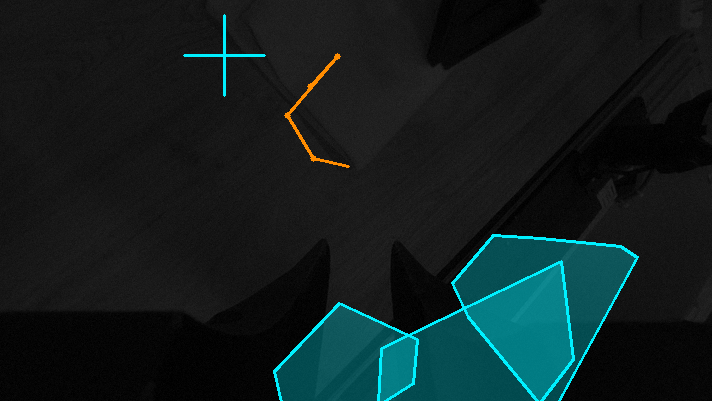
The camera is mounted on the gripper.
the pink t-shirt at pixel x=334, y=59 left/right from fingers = Left: 2.8 centimeters.
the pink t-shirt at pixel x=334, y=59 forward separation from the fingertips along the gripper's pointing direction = 25.5 centimeters.
